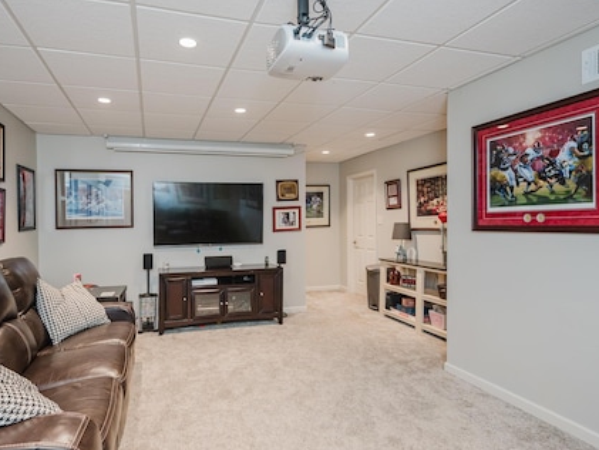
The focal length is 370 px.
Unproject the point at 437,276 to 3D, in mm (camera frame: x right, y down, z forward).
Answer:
(1564, 610, 4550)

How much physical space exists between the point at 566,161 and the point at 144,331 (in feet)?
13.6

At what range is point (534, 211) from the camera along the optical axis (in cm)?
264

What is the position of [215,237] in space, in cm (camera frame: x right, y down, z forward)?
(-112, 16, 469)

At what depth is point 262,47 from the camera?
2255 mm

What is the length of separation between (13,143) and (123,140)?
115 centimetres

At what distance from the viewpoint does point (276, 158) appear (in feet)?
16.9

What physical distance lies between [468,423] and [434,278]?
7.70 feet

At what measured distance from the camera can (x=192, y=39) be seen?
208 centimetres

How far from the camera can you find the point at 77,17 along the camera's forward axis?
178 cm

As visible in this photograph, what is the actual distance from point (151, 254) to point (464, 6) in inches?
152

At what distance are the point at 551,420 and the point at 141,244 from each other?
414 centimetres

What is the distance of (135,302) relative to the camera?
4.36 metres

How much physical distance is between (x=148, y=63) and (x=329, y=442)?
2.61 meters

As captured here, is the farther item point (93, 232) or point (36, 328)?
point (93, 232)

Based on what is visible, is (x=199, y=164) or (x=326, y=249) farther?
(x=326, y=249)

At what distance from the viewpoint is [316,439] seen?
7.20ft

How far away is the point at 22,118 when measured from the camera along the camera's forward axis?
3364 millimetres

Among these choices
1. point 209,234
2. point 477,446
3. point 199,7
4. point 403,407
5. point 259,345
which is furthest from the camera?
point 209,234

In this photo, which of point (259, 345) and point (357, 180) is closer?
point (259, 345)

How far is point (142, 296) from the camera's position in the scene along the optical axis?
4152 millimetres

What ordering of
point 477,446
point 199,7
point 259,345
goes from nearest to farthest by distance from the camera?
point 199,7
point 477,446
point 259,345

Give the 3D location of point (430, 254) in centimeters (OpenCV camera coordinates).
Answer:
(158, 37, 484)
